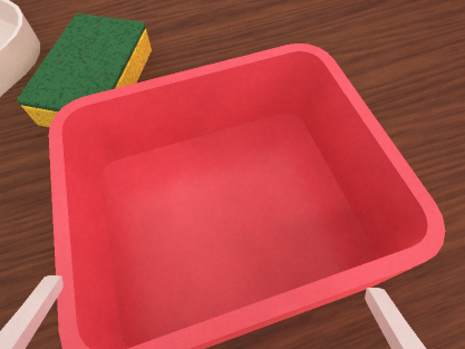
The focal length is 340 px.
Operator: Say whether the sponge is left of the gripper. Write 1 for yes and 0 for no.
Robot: 1
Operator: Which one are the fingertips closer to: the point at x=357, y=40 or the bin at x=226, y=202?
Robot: the bin at x=226, y=202
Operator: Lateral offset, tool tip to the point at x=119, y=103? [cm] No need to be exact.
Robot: 6 cm left
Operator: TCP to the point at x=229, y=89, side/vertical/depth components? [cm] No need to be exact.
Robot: 1 cm right, then 4 cm up, then 15 cm forward
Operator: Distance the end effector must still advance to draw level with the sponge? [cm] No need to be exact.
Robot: around 20 cm
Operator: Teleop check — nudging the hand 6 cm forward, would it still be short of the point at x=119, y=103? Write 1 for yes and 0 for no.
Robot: 1
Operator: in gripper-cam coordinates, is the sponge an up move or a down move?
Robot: up
